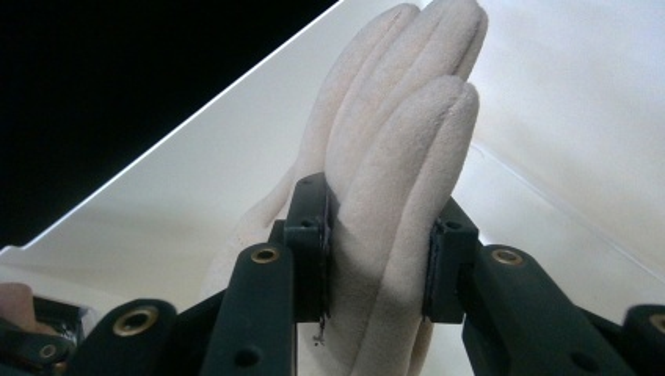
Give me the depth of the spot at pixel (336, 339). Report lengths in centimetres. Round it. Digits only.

8

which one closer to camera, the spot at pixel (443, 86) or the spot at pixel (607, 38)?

spot at pixel (443, 86)

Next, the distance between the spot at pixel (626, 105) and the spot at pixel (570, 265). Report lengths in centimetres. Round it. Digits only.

10

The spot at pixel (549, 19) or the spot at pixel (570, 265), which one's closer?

spot at pixel (549, 19)

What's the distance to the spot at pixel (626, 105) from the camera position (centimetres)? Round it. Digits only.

14

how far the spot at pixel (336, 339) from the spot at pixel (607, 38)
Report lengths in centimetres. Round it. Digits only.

14

